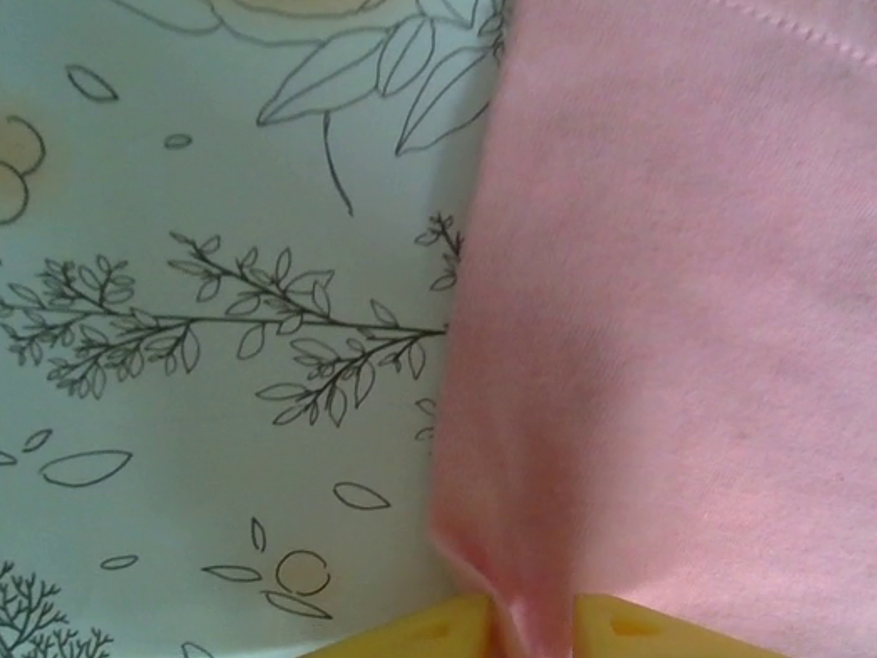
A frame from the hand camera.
(1) Along the approach direction, how far must the gripper still advance to reach the pink cloth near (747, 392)? Answer in millimetres. Return JSON.
Solution: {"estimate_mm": 20}
(2) image from the wrist: is it up or down to get on the pink cloth
Return JSON.
Solution: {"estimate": "up"}
(3) For alignment with the pink cloth, what lateral step should the arm take? Answer in millimetres. Return JSON. Count left as positive.
Solution: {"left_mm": -33}
